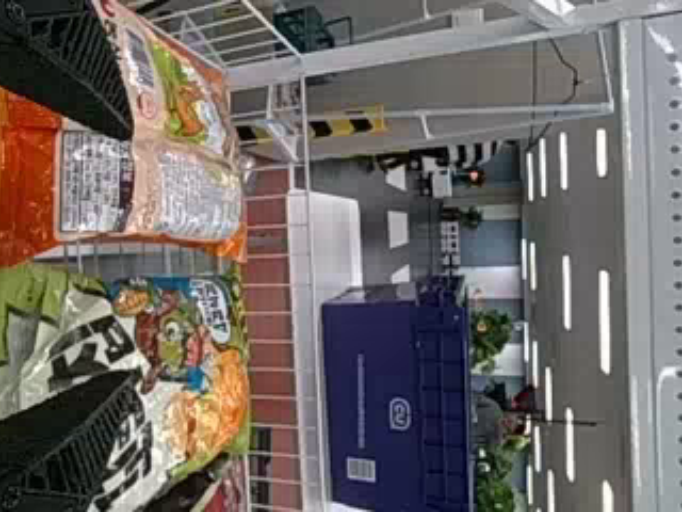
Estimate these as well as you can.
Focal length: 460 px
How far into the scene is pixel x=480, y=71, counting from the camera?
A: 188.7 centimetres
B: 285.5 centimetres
A
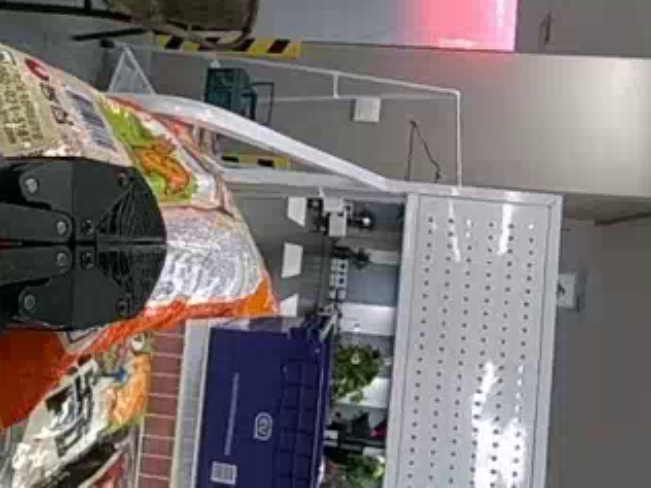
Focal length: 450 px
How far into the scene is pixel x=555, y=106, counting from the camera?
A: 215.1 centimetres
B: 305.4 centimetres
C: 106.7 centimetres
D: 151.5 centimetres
A
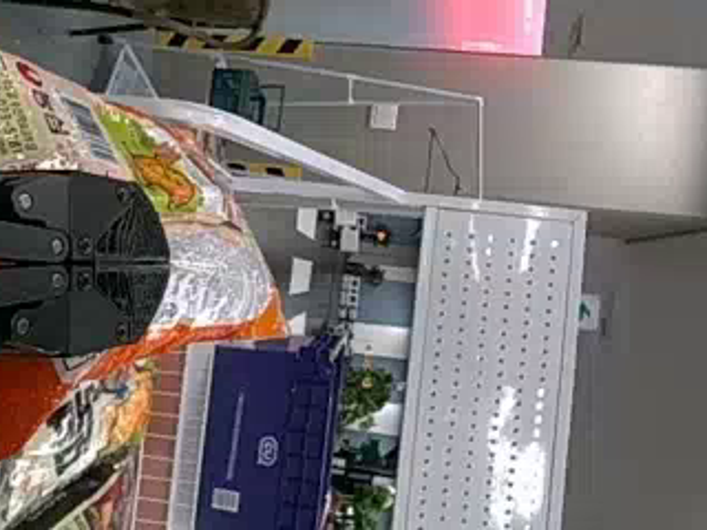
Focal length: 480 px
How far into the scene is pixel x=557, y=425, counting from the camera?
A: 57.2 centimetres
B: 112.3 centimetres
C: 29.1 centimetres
A
